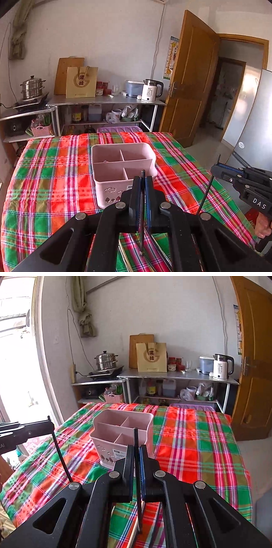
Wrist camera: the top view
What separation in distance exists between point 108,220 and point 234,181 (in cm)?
16.6

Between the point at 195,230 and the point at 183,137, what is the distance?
1.921 meters

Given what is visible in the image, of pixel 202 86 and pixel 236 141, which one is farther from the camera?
pixel 236 141

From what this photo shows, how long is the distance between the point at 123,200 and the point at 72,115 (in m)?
1.485

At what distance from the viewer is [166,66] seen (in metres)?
1.601

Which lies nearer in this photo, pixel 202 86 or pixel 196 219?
pixel 196 219

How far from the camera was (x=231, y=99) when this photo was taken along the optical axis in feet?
9.931

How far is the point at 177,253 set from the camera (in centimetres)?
3.8

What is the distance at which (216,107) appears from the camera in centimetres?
315.5

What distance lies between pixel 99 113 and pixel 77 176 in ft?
3.908

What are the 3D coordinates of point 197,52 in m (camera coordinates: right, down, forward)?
(0.711, -1.038, 1.186)

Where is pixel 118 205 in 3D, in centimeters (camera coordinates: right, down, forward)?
(-1.2, 4.7, 7.9)

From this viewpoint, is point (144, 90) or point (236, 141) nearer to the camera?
point (144, 90)

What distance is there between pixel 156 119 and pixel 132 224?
57.54 inches

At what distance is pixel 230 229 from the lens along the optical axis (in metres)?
0.234

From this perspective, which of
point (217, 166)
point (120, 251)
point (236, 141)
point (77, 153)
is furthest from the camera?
point (236, 141)

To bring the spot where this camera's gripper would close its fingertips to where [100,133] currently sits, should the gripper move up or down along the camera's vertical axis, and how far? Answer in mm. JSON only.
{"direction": "up", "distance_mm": 59}

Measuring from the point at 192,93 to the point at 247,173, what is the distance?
1.583 metres

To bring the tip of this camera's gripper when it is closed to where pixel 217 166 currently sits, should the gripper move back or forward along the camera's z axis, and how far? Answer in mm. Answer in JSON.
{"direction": "forward", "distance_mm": 36}

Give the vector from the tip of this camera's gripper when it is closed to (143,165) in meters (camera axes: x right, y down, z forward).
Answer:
(0.012, 0.029, 0.190)

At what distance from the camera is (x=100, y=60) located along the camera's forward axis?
50.87 inches

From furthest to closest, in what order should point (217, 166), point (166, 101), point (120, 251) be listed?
point (166, 101)
point (120, 251)
point (217, 166)

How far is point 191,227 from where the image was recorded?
58mm

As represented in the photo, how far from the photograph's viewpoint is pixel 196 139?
238.6 cm

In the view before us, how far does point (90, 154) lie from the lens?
1.585 ft

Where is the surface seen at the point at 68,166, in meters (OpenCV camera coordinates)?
(-0.238, 0.103, 0.401)

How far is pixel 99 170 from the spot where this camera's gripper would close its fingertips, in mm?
183
